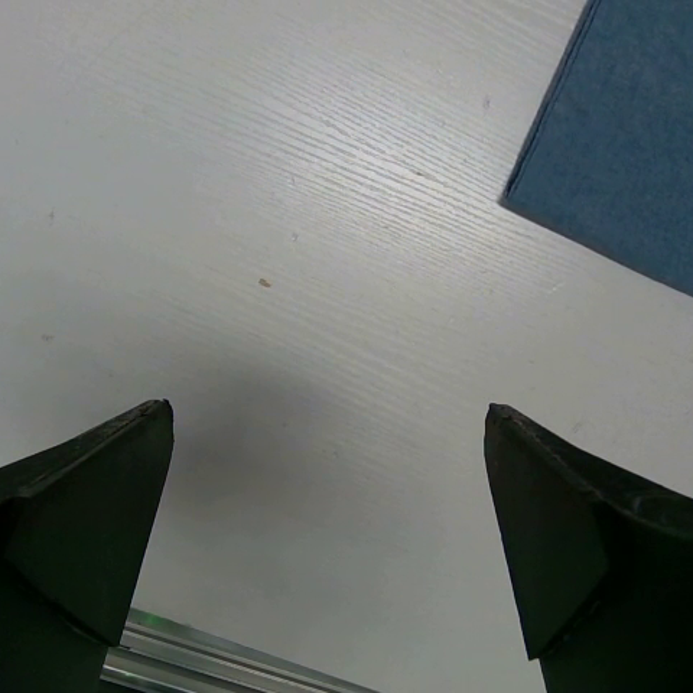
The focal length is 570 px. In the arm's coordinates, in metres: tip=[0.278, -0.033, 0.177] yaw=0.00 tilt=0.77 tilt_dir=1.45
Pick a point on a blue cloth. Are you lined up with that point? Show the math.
Blue cloth: pixel (669, 158)
Spot straight below the gripper: (303, 346)
Error right in the picture ≈ 0.201 m
Error up in the picture ≈ 0.104 m
Picture right, in the arm's axes = (cos(yaw), sin(yaw)) = (cos(0.00), sin(0.00)) = (1.000, 0.000)
Picture up, in the arm's axes = (-sin(yaw), cos(yaw)) = (0.000, 1.000)
Move = error right × picture right + error up × picture up = 0.201 × (1.000, 0.000) + 0.104 × (0.000, 1.000) = (0.201, 0.104) m
Target = tip + move = (0.278, -0.033) + (0.201, 0.104) = (0.479, 0.071) m
Length of the move = √(0.201² + 0.104²) = 0.226 m
Lined up (within 0.02 m)? 0.226 ≥ 0.02, so no
